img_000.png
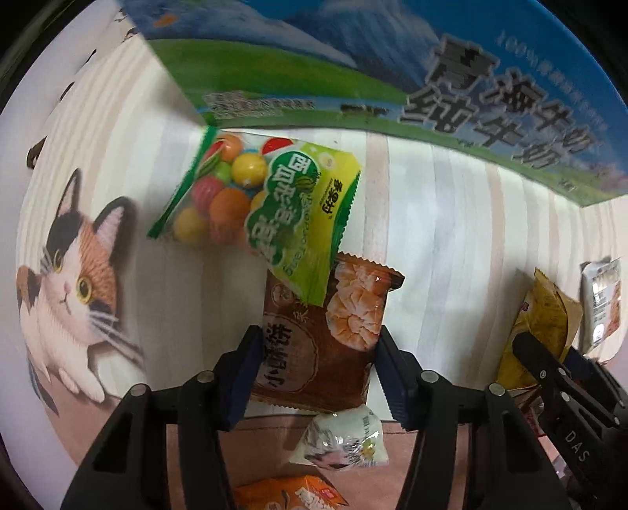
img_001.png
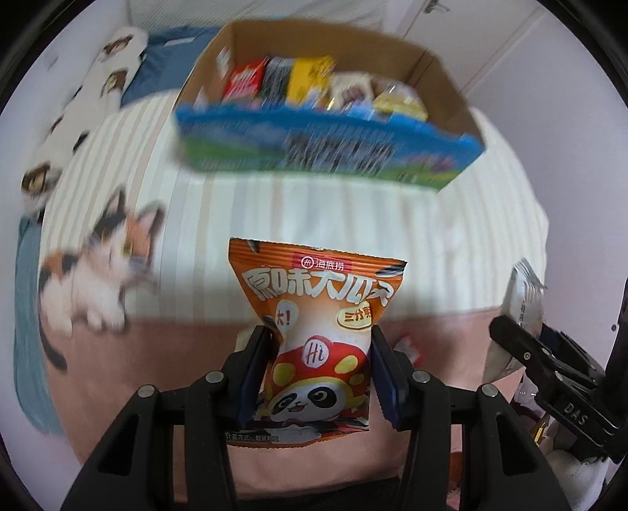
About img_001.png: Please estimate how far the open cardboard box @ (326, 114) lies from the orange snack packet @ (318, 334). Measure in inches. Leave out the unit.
7.3
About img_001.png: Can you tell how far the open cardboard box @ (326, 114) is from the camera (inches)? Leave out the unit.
7.1
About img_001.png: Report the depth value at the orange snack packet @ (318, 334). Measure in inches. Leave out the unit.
3.4
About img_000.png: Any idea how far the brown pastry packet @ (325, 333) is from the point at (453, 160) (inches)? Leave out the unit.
4.9
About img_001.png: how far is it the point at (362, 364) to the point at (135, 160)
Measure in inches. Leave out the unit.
13.7
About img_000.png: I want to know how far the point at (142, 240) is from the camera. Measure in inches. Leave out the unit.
4.5
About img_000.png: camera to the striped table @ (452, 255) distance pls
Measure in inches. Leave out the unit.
4.7
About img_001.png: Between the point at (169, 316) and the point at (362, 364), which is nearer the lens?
point at (362, 364)
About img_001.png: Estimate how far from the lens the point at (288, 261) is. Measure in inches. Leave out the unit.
3.7
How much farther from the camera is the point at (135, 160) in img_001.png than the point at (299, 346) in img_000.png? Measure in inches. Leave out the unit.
4.8
